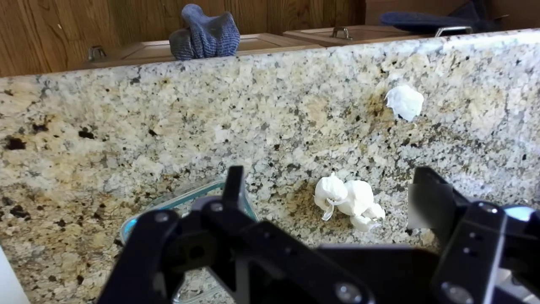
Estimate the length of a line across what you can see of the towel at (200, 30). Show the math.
Physical size ≈ 11.0 cm
Edges: (172, 33), (237, 27)
Size in the image = √((237 - 172)² + (33 - 27)²) = 65 px
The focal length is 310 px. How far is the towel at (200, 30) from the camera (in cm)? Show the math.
Distance from the camera = focal length · physical size / size in the image = 310 · 11.0 / 65 = 52.5 cm
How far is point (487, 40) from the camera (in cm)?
45.5
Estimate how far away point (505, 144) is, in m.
0.540
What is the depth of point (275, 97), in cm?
41.8
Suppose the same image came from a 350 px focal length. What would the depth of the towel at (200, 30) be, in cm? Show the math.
Distance from the camera = focal length · physical size / size in the image = 350 · 11.0 / 65 = 59.2 cm
